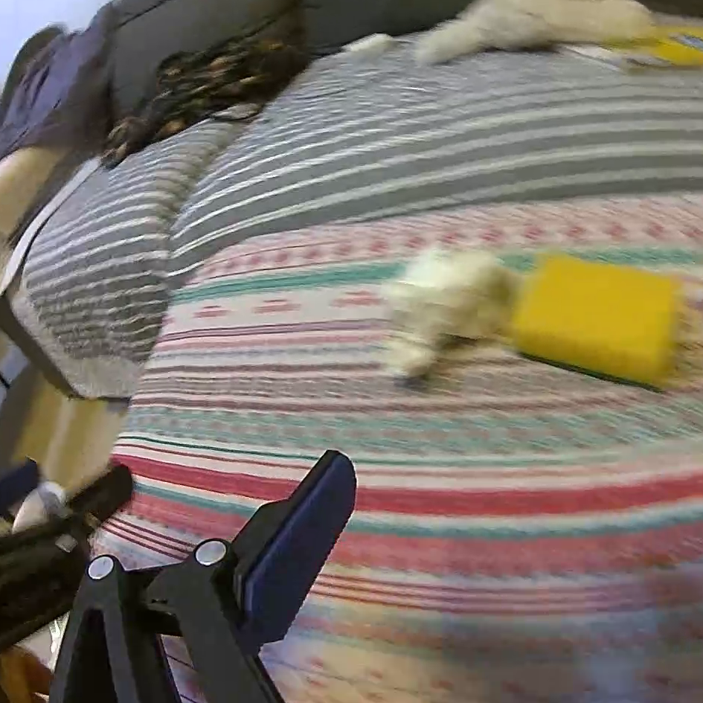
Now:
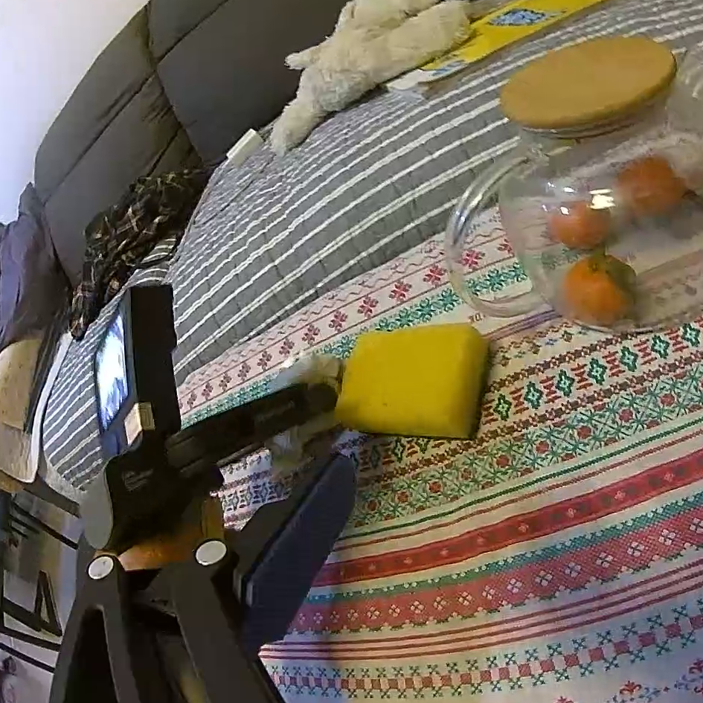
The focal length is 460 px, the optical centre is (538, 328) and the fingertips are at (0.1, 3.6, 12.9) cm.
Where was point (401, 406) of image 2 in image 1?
[584, 337]
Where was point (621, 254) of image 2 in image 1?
out of view
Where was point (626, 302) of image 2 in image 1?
out of view
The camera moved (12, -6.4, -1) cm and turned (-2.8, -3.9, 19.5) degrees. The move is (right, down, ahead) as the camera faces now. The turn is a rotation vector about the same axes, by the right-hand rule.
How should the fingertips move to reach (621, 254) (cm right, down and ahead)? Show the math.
Match in image 1: out of view, so can't triangulate
Depth by eye ≈ 22.1 cm
Right of the camera = (x − centre x) × depth ÷ focal length = (621 − 538) × 22.1 ÷ 460 = 4.0 cm
Down from the camera = (y − centre y) × depth ÷ focal length = (254 − 328) × 22.1 ÷ 460 = -3.6 cm
From the fingertips = (right, down, depth) − fingertips = (4.0, -3.6, 22.1) − (0.1, 3.6, 12.9) = (3.9, -7.2, 9.2) cm
Between the fingers? no
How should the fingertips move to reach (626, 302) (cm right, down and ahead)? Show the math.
Match in image 1: out of view, so can't triangulate
Depth by eye ≈ 23.7 cm
Right of the camera = (x − centre x) × depth ÷ focal length = (626 − 538) × 23.7 ÷ 460 = 4.5 cm
Down from the camera = (y − centre y) × depth ÷ focal length = (302 − 328) × 23.7 ÷ 460 = -1.3 cm
From the fingertips = (right, down, depth) − fingertips = (4.5, -1.3, 23.7) − (0.1, 3.6, 12.9) = (4.4, -4.9, 10.8) cm
Between the fingers? no
